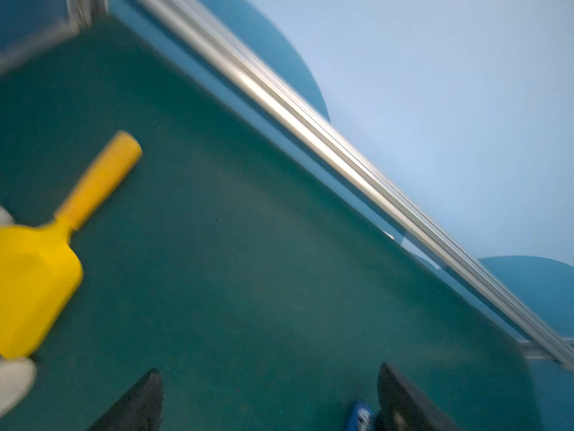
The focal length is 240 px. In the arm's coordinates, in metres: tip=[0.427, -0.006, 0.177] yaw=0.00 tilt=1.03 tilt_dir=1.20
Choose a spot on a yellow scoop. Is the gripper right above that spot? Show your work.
Yellow scoop: pixel (3, 291)
Where the gripper would land: (170, 370)
Offset right in the picture ≈ -0.125 m
Offset up in the picture ≈ 0.049 m
Picture right, in the arm's axes = (cos(yaw), sin(yaw)) = (cos(0.00), sin(0.00)) = (1.000, 0.000)
Picture up, in the arm's axes = (-sin(yaw), cos(yaw)) = (0.000, 1.000)
Move = offset right · picture right + offset up · picture up = -0.125 · (1.000, 0.000) + 0.049 · (0.000, 1.000) = (-0.125, 0.049) m
Target = tip + move = (0.427, -0.006) + (-0.125, 0.049) = (0.302, 0.043) m
Length of the move = √((-0.125)² + 0.049²) = 0.134 m
Lined up (within 0.02 m)? 0.134 ≥ 0.02, so no
